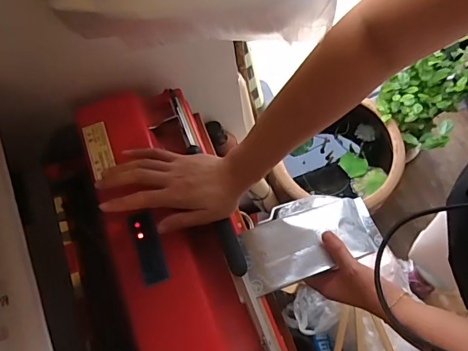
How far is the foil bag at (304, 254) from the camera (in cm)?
52.0
